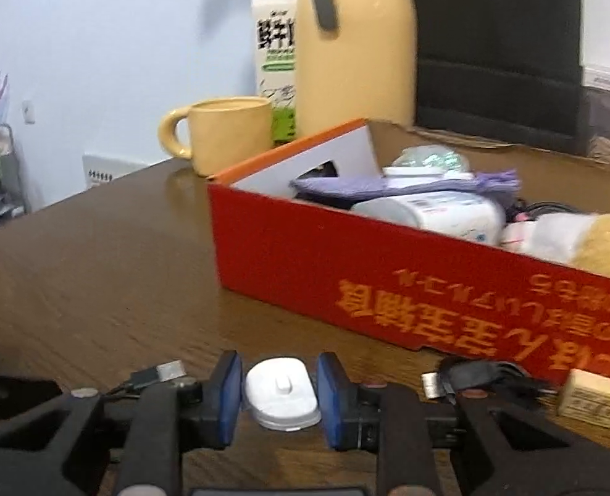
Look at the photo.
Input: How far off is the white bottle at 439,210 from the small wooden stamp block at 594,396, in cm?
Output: 12.1 centimetres or so.
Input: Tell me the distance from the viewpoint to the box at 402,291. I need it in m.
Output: I'd estimate 0.216 metres.
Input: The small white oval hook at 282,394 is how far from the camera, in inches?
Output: Roughly 4.7 inches from the viewpoint.
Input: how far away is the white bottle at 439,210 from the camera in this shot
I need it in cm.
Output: 23.0 centimetres from the camera.
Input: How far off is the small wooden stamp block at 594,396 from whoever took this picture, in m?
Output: 0.170 metres, roughly.
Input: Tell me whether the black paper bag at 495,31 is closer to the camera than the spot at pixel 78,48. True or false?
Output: true
